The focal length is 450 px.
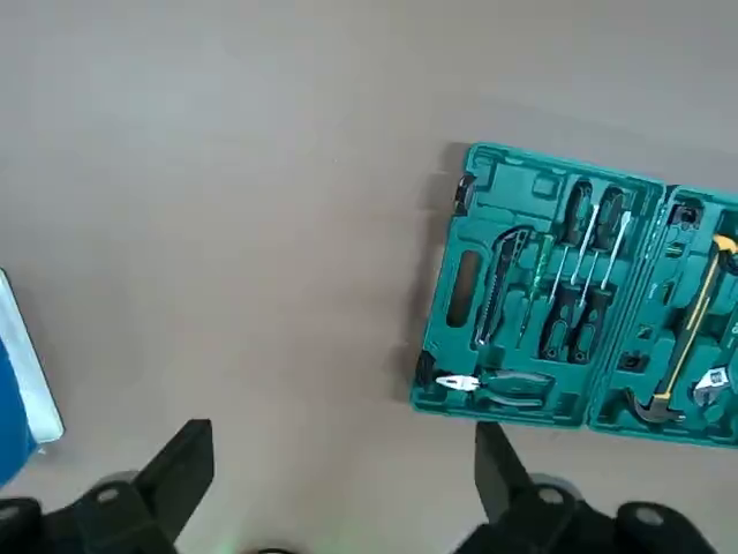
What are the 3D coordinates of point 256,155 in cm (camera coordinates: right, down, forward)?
(-13.5, -15.1, 52.6)

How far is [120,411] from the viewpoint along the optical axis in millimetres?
602

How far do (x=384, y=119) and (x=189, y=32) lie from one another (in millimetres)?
233

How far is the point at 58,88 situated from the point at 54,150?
0.068 meters

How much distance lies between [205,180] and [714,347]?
27.89 inches

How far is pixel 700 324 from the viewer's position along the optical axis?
0.606m

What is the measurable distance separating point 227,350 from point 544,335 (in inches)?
16.56

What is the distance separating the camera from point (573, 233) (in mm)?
559

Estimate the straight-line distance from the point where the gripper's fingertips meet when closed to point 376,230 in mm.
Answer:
424

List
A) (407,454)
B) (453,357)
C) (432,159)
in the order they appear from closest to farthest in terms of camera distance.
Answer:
(432,159) < (453,357) < (407,454)

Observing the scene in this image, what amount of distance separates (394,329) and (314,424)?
179mm

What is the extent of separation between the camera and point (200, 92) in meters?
0.503

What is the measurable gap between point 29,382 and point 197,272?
10.29 inches

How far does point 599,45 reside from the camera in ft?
1.717

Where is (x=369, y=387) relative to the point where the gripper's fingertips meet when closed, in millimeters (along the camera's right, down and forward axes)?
(6, 93, 466)

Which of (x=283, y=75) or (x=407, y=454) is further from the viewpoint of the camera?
(x=407, y=454)

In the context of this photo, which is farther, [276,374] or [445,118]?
[276,374]

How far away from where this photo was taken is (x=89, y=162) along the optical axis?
20.21 inches

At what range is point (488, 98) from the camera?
1.739ft

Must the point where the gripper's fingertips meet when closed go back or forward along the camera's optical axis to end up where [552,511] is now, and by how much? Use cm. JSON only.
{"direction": "back", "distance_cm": 6.6}

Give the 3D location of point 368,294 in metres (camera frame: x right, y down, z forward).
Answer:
(-0.003, 0.015, 0.585)

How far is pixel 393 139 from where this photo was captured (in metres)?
0.534

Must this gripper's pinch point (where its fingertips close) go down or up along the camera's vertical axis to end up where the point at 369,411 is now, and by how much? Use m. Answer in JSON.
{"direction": "down", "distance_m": 0.130}

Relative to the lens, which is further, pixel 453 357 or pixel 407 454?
pixel 407 454

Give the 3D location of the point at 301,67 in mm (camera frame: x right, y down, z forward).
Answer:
(-79, -244, 504)

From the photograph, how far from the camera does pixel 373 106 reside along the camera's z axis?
52.2 cm

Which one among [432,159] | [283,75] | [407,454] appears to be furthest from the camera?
[407,454]
